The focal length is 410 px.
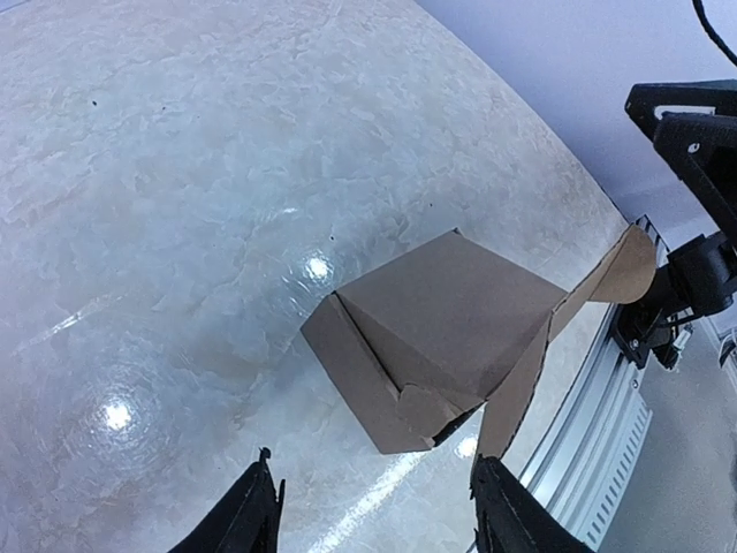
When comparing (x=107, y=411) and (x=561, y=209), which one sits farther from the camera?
(x=561, y=209)

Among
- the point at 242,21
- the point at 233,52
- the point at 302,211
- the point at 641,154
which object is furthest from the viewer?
the point at 641,154

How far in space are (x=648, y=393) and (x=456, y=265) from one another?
1.145ft

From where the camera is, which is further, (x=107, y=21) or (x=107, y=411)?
(x=107, y=21)

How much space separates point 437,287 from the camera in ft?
0.72

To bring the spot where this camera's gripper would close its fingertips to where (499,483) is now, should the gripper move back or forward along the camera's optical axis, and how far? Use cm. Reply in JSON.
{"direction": "back", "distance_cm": 1.8}

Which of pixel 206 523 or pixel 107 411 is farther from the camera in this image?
pixel 107 411

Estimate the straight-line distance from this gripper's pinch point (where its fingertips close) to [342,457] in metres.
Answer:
0.16

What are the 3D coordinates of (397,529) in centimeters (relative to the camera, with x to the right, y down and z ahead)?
(1.8, 16.4, 23.0)

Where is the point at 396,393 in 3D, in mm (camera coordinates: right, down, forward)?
(14, 61, 207)

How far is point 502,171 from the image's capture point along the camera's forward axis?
17.32 inches

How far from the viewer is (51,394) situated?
0.18m

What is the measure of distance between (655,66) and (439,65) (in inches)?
13.05

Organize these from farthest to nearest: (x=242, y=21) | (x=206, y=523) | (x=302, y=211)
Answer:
(x=242, y=21), (x=302, y=211), (x=206, y=523)

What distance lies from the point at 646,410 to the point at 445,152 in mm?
373

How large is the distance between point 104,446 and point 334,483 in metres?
0.14

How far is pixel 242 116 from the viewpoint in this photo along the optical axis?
32.2cm

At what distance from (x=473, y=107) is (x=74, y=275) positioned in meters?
0.47

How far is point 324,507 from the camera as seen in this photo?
0.22 metres

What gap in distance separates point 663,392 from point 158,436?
0.54m

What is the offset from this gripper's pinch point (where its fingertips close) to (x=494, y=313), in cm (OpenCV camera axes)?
(6.3, -3.2, 10.9)

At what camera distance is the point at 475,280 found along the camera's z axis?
22.6cm

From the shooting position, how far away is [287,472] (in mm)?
221

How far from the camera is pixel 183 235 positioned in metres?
0.26

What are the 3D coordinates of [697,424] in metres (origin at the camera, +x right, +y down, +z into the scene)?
(0.461, 0.207, 0.416)

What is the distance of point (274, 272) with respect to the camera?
0.903ft

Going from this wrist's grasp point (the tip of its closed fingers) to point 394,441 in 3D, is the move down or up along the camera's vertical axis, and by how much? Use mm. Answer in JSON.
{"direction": "down", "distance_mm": 48}
